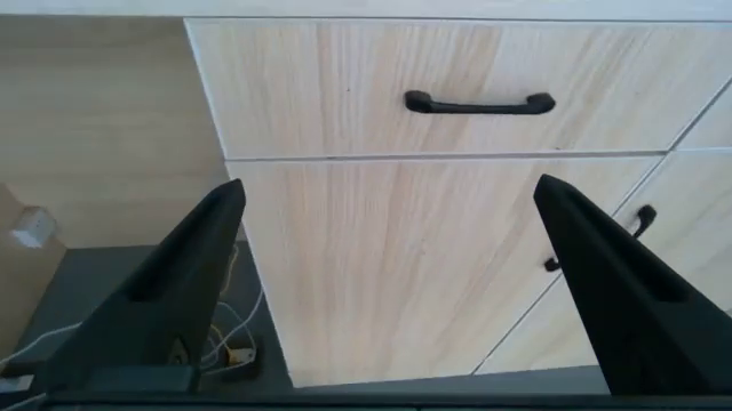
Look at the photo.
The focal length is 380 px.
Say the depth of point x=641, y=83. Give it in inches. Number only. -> 14.2
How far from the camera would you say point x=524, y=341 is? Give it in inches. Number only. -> 30.8
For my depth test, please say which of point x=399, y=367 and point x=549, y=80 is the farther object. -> point x=399, y=367
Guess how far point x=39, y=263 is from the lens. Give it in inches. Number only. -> 39.4
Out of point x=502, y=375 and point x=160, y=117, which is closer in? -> point x=160, y=117
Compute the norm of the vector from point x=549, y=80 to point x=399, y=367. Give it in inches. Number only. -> 28.0
